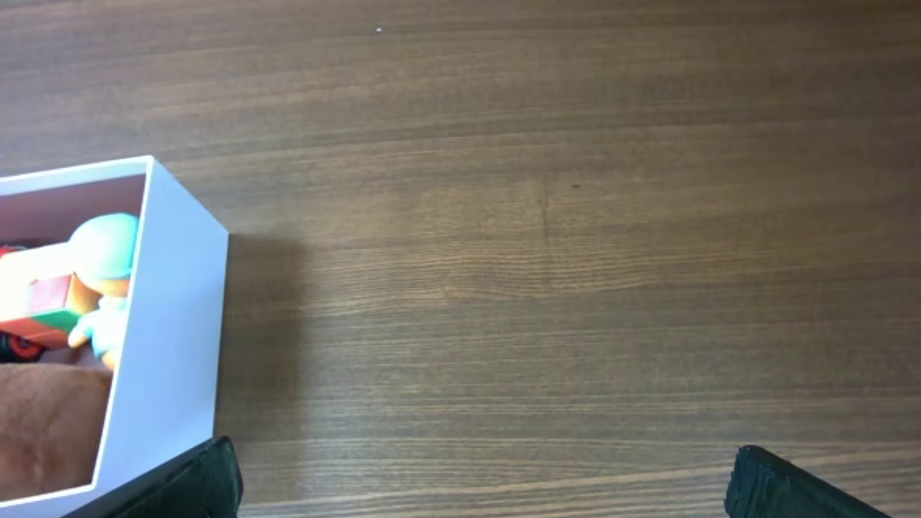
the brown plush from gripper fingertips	29 cm.
